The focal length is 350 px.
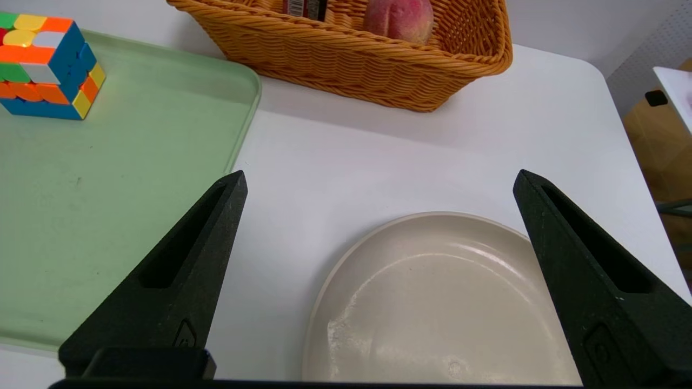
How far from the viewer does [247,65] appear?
35.7cm

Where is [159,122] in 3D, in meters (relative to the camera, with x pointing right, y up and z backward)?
(-0.168, 0.069, -0.310)

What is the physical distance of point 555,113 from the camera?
0.409 metres

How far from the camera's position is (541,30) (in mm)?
448

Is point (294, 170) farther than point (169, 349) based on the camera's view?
Yes

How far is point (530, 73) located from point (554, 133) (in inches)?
4.01

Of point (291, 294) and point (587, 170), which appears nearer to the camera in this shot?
point (291, 294)

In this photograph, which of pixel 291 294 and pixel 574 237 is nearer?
pixel 574 237

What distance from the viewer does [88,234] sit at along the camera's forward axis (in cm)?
24.7

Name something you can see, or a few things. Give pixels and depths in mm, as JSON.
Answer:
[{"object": "beige plate", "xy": [448, 302], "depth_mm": 255}, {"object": "puzzle cube", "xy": [46, 67], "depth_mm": 254}]

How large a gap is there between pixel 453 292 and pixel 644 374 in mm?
198

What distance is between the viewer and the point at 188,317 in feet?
0.257

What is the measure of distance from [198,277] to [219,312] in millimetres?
168

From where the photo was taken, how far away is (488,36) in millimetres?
327

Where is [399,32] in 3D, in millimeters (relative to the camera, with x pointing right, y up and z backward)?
(48, 157, -331)

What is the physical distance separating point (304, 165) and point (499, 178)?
0.188 metres

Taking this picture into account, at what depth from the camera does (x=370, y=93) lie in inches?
13.92

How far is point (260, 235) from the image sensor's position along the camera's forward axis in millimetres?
269
